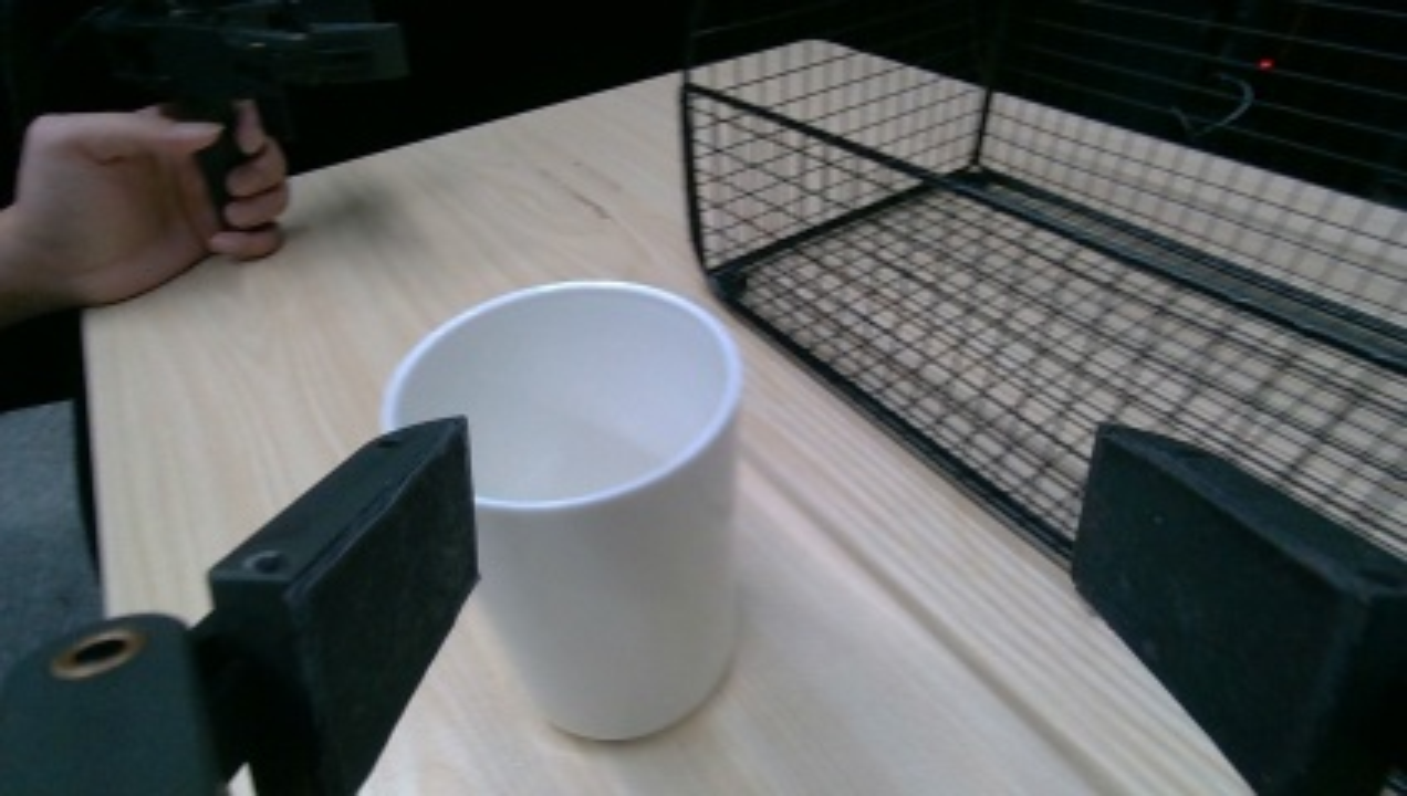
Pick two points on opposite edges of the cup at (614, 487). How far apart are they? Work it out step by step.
Actual size ≈ 11.5 cm
Opposite edges: (508, 295), (720, 678)
Size in the image = √((720 − 508)² + (678 − 295)²) = 438 px
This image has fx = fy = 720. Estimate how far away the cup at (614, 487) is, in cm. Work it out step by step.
Depth = focal length × actual size ÷ size in the image = 720 × 11.5 ÷ 438 = 18.9 cm
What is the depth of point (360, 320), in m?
0.354
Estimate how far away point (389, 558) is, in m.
0.071
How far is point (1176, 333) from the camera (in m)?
0.314
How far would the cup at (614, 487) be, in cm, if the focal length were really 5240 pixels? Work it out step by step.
Depth = focal length × actual size ÷ size in the image = 5240 × 11.5 ÷ 438 = 137.6 cm
